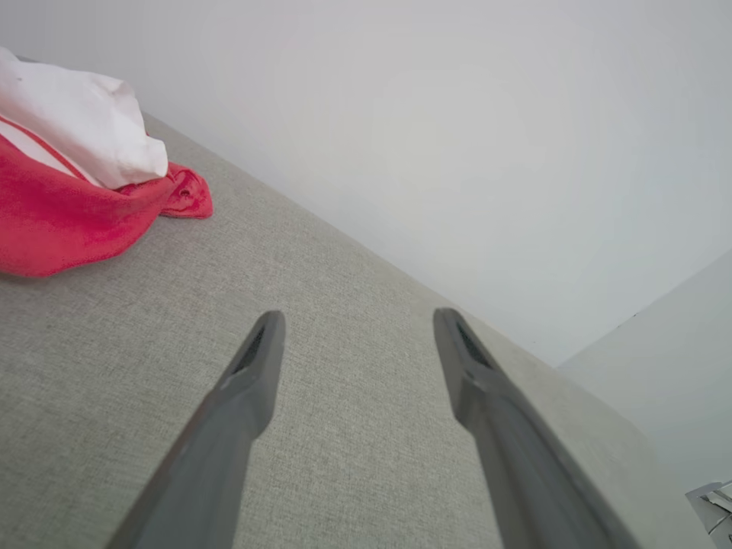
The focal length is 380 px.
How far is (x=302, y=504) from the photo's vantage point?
0.586ft

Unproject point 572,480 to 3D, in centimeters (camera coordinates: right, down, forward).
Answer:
(3.1, 3.1, 5.6)

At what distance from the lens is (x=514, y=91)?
0.483 meters

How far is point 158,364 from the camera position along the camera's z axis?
18.4cm

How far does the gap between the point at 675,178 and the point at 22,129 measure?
30.27 inches

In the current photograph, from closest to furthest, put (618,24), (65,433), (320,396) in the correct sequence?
(65,433)
(320,396)
(618,24)

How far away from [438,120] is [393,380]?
14.88 inches

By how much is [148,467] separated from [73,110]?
0.603ft

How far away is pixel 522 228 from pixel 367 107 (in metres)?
0.317

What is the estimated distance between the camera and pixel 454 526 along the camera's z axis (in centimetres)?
21.4

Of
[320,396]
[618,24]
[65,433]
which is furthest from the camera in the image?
[618,24]

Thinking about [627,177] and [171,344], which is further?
[627,177]

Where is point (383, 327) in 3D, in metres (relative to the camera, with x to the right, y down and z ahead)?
(0.014, 0.042, 0.301)

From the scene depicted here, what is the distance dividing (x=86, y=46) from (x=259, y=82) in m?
0.210

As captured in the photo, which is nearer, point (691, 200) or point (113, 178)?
point (113, 178)

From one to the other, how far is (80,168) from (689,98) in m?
0.702

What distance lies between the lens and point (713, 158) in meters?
0.549

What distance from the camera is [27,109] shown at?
181 mm

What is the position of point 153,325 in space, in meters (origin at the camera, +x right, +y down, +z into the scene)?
(-0.113, 0.027, 0.196)

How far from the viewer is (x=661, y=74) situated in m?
0.477

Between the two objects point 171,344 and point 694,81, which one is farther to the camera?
point 694,81

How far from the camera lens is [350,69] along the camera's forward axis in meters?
0.458

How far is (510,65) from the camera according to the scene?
1.522 feet
